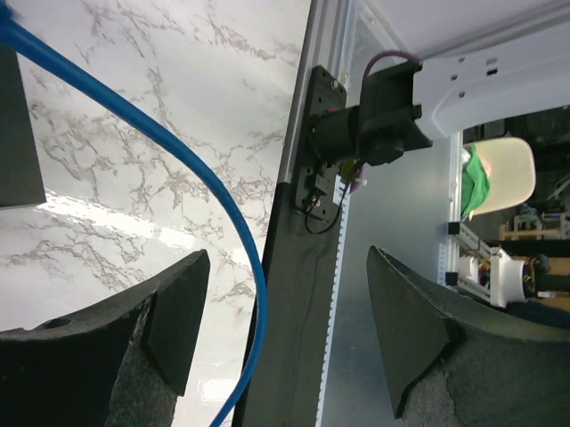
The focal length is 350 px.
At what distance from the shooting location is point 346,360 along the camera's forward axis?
466mm

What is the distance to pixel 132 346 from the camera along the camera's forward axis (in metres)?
0.079

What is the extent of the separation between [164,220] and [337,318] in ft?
0.873

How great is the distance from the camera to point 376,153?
14.28 inches

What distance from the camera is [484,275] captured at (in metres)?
0.912

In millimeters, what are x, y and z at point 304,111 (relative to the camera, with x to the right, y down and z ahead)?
(17, -129, 435)

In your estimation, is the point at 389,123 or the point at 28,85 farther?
the point at 389,123

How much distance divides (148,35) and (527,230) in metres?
5.527

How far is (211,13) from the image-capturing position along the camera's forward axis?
13.71 inches

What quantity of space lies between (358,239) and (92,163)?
360 mm

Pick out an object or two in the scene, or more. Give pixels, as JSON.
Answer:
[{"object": "blue round cable", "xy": [186, 155]}]

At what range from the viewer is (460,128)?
32.7 centimetres

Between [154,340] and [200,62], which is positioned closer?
[154,340]

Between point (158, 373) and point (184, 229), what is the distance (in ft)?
0.744

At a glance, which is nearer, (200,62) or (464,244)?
(200,62)

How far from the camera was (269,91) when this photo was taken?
1.317 ft

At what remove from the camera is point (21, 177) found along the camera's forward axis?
20.6cm

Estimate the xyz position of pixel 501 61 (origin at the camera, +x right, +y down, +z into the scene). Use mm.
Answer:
(173, -126, 283)
